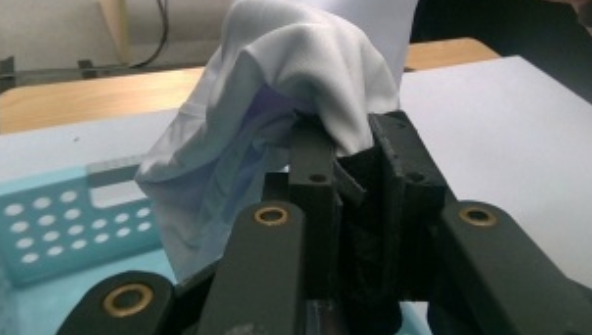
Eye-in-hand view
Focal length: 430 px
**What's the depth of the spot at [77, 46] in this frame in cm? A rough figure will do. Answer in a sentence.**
Relative to the camera, the spot at [77, 46] sits at a depth of 172 cm.

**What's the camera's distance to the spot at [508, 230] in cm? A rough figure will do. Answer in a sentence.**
The distance between the lens and the spot at [508, 230] is 7 cm.

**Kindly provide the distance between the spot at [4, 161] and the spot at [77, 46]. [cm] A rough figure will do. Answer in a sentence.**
The actual distance between the spot at [4, 161] and the spot at [77, 46] is close to 157 cm.

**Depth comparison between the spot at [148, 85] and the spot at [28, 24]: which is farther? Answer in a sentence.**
Between the spot at [148, 85] and the spot at [28, 24], the greater distance from the camera belongs to the spot at [28, 24].

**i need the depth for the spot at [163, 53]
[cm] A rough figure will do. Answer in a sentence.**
From where the picture was taken, the spot at [163, 53] is about 173 cm away.

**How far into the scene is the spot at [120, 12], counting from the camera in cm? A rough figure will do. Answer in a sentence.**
The distance between the lens and the spot at [120, 12] is 157 cm.

